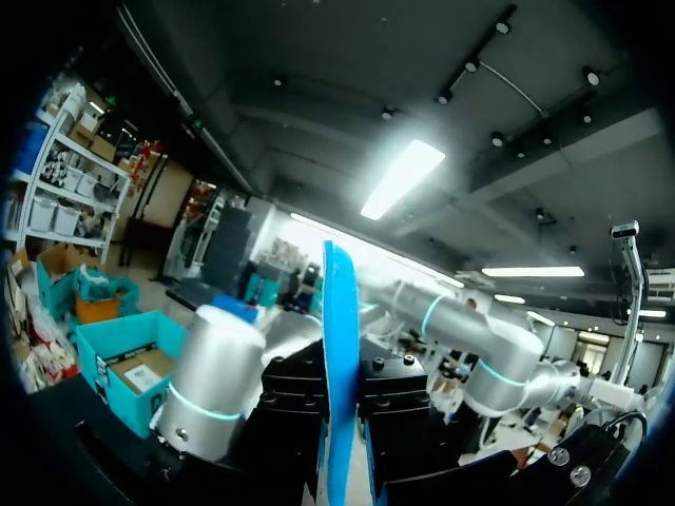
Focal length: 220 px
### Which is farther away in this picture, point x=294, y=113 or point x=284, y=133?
point x=284, y=133

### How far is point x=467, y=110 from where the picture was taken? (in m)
1.53

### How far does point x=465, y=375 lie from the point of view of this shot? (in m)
1.80

